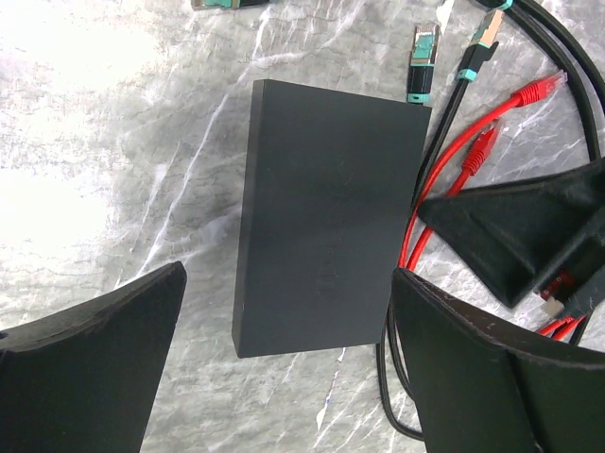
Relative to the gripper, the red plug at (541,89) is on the right.
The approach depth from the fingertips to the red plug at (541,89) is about 15.7 centimetres.
